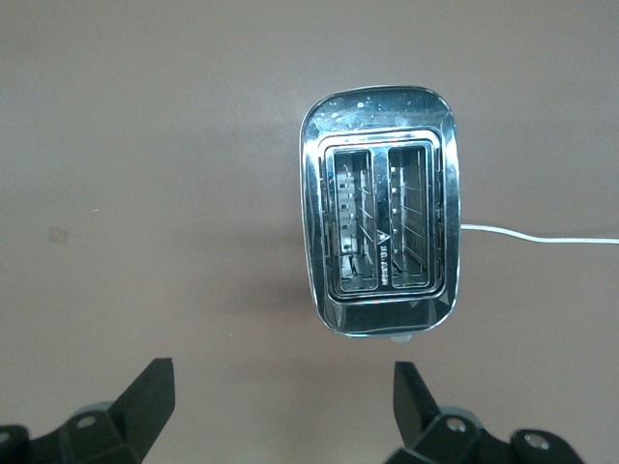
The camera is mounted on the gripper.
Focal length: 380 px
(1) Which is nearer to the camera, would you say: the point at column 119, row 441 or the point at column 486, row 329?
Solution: That would be the point at column 119, row 441.
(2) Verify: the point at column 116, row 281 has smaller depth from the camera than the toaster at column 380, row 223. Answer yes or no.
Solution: no
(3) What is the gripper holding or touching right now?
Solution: The gripper isn't holding or touching anything.
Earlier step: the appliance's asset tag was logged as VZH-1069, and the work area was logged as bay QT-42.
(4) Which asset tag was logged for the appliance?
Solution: VZH-1069
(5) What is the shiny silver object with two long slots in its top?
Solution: A two-slot toaster
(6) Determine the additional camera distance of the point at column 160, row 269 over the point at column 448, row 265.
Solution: Looks like 19.5 cm.
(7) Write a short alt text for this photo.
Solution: Top-down view of an empty toaster
